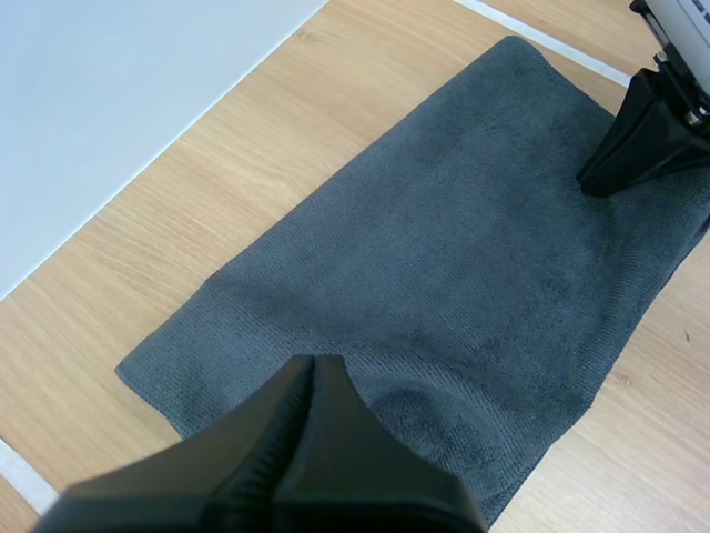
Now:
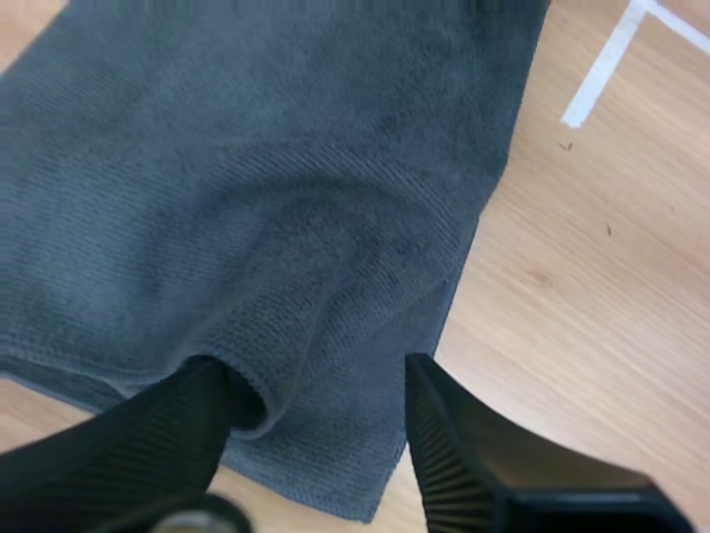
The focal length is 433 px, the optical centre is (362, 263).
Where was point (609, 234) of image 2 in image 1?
[687, 340]
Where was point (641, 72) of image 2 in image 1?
out of view
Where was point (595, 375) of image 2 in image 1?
[677, 467]
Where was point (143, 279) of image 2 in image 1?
hidden
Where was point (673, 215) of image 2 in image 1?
out of view
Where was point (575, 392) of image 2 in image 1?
[657, 480]
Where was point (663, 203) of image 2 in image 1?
out of view
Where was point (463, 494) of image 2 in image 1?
on the gripper
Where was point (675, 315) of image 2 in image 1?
out of view
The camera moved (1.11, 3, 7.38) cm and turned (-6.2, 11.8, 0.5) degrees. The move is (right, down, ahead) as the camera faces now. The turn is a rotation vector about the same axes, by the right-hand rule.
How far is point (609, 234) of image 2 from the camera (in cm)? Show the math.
Match in image 1: (687, 340)
Lens distortion: small
With the camera's turn undone = (687, 340) rotated by (6.2, -11.8, -0.5) degrees = (562, 284)
Shift in y = 284 − 234 = 50 px
Pixels from centre = 284 − 263 = 21 px
Depth = (focal length × move down − pixels from centre × move ahead) ÷ shift = (433 × 3 − 21 × 7.38) ÷ 50 = (1299 − 154.98) ÷ 50 = 1144.02 ÷ 50 = 22.9 cm
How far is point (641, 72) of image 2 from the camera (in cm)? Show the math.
Match in image 1: out of view, so can't triangulate
Depth ≈ 25.5 cm
